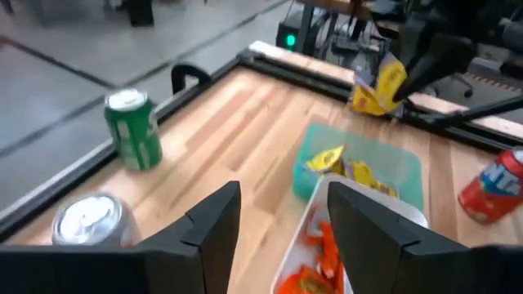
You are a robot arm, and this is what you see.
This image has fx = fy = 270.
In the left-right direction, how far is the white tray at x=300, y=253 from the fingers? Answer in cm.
3.8 cm right
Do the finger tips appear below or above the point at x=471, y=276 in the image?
above
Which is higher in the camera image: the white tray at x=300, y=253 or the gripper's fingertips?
the gripper's fingertips
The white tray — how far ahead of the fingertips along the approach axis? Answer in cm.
18.2 cm
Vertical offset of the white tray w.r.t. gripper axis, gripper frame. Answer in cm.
19.1 cm down
